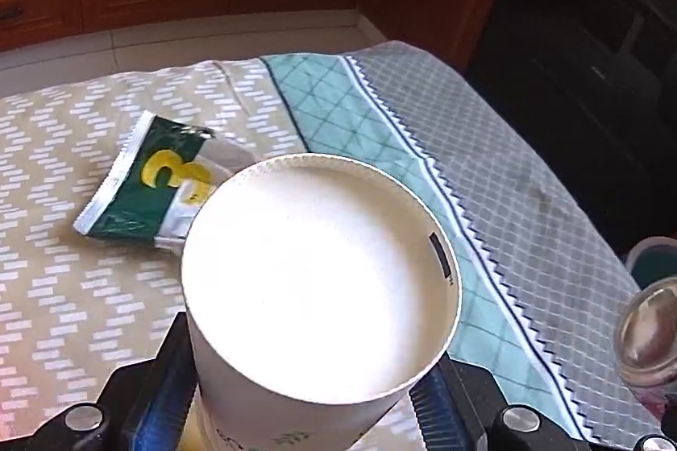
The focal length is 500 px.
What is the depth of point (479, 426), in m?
0.075
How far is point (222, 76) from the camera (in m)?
0.408
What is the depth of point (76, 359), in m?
0.239
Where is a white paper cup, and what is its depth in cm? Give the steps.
Location: (319, 274)
Opposite edges: (196, 215), (390, 407)
Span in the image = sqrt((390 - 196)^2 + (407 - 215)^2) = 273 px
Actual span ≈ 5.1 cm
Distance = focal length * actual span / span in the image = 500 * 5.1 / 273 = 9.3 cm
